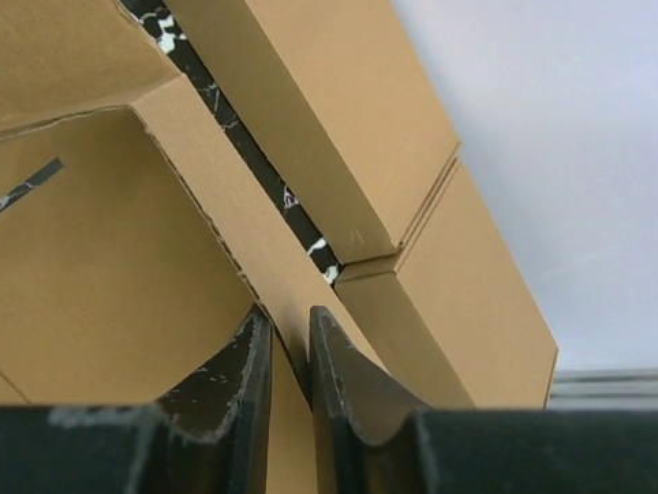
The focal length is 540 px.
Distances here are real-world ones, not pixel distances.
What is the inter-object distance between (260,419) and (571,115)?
0.50 m

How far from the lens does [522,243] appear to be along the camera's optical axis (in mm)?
634

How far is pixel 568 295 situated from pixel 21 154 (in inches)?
24.71

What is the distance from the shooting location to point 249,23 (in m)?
0.36

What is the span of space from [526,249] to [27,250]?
1.814ft

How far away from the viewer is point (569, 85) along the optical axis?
491 mm

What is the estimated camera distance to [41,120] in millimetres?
160

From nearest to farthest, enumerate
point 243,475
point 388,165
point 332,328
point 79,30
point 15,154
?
point 243,475 < point 332,328 < point 79,30 < point 15,154 < point 388,165

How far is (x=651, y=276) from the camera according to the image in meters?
0.59

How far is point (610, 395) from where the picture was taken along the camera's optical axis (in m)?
0.70

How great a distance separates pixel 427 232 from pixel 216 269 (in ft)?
0.97

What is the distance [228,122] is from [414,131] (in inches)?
6.68

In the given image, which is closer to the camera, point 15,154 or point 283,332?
point 283,332

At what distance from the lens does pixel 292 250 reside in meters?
0.15

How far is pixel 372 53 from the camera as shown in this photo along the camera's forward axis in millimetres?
451

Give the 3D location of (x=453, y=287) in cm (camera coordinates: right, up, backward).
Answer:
(10.8, -3.5, -47.3)

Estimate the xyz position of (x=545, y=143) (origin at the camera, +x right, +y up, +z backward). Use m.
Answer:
(0.213, 0.102, -0.539)

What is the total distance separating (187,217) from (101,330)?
7.9 cm

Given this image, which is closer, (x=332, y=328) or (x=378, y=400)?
(x=378, y=400)

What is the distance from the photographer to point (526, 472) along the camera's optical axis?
1.27 inches

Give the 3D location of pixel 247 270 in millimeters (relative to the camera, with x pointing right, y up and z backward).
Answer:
(-19, -6, -127)

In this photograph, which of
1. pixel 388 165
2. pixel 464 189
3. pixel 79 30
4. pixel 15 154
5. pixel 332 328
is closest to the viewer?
pixel 332 328

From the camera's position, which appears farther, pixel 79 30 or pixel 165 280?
pixel 165 280
